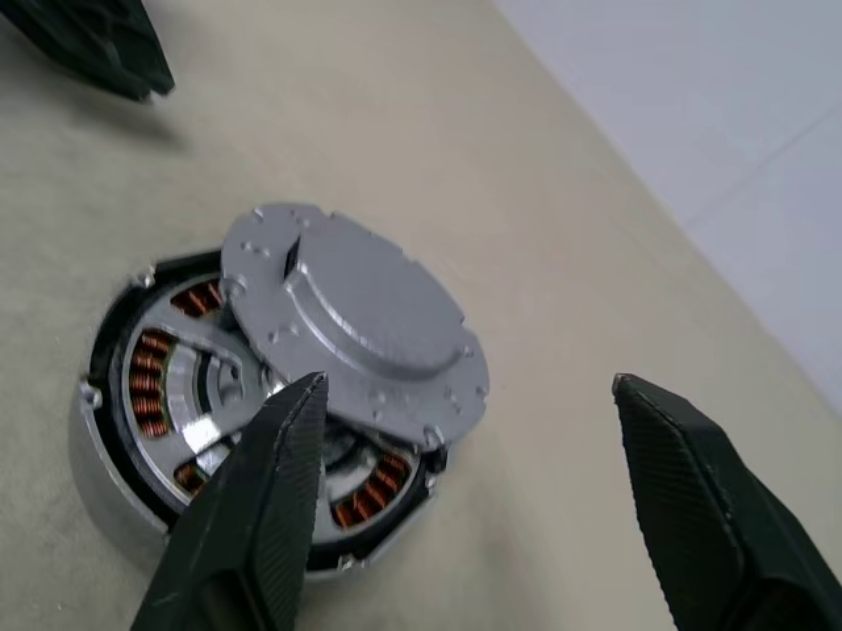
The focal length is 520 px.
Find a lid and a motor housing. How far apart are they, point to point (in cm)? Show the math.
Lid: at (347, 309), depth ~ 13.8 cm
Motor housing: at (125, 455), depth ~ 11.3 cm
Difference in the image plane ~ 5.6 cm
Depth difference = 13.8 - 11.3 = 2.5 cm
Total distance = sqrt(difference in the image plane**2 + depth difference**2) = sqrt(5.6**2 + 2.5**2) = 6.1 cm
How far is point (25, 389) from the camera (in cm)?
13.8
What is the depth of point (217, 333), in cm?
13.5
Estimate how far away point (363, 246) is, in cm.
16.2
